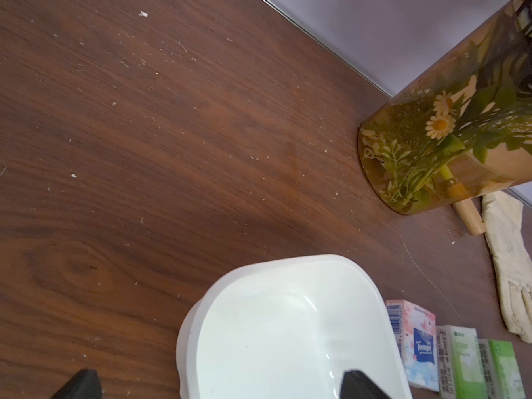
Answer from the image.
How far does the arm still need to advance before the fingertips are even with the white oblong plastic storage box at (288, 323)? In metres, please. About 0.11 m.
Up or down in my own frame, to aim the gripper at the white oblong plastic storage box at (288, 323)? Down.
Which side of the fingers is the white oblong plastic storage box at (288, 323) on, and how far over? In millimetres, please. 55 mm to the right.
